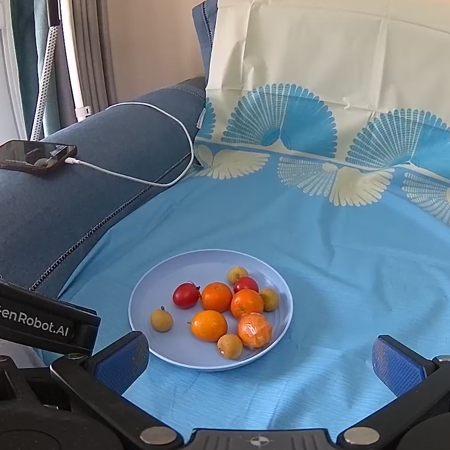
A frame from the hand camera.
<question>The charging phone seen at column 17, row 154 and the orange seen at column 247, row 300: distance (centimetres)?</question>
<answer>40.6 centimetres</answer>
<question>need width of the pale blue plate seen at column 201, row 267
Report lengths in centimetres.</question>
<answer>19.3 centimetres</answer>
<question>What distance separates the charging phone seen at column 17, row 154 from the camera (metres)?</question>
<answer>0.409 metres</answer>
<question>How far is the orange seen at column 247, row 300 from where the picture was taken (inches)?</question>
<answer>15.4 inches</answer>
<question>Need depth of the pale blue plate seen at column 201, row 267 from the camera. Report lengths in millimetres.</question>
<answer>468 millimetres</answer>
